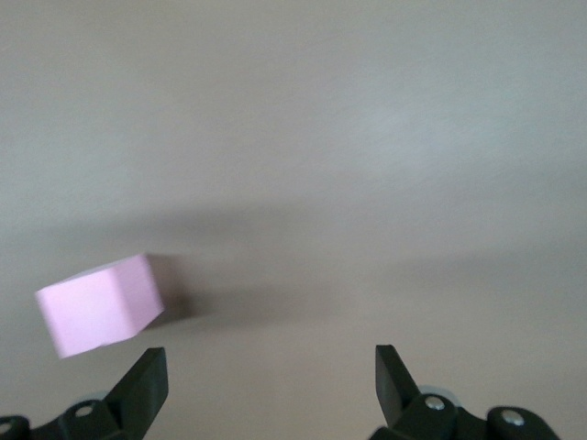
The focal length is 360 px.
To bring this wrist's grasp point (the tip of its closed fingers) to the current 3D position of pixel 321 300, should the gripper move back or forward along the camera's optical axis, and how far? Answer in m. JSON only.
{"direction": "forward", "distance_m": 0.174}

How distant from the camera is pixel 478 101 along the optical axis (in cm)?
31.3

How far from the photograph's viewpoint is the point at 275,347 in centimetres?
34.4

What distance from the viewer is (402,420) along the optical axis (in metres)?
0.10

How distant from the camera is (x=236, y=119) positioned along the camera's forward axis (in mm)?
319

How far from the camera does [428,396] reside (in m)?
0.11

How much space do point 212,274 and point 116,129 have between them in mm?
159

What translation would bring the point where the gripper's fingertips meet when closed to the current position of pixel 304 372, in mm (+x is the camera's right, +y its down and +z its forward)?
(19, 89, 183)

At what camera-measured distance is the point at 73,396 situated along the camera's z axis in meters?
0.35

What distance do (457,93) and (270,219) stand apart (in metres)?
0.20

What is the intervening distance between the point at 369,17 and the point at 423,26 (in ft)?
0.16

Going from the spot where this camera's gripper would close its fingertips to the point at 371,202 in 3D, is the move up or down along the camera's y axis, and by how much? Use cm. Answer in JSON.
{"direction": "up", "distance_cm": 7.7}

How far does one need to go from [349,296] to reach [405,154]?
0.14 meters

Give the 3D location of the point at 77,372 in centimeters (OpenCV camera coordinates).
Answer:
(-21.8, 15.1, 35.1)

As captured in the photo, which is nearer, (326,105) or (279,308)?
(326,105)

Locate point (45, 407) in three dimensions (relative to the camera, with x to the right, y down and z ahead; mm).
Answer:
(-254, 189, 357)

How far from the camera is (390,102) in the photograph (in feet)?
1.03

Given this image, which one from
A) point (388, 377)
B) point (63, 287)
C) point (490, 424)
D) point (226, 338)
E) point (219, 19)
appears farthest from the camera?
point (226, 338)

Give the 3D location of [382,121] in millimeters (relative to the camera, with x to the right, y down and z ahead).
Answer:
(78, -89, 316)

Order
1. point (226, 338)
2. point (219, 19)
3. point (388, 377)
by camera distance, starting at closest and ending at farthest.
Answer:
point (388, 377) < point (219, 19) < point (226, 338)

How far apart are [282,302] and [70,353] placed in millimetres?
181

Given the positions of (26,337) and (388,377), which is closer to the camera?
(388,377)

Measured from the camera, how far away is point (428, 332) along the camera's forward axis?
33.9cm

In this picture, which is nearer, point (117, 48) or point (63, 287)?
point (63, 287)

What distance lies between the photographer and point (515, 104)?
312 millimetres

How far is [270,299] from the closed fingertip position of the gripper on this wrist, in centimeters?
17.6

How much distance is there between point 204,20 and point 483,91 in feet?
0.83
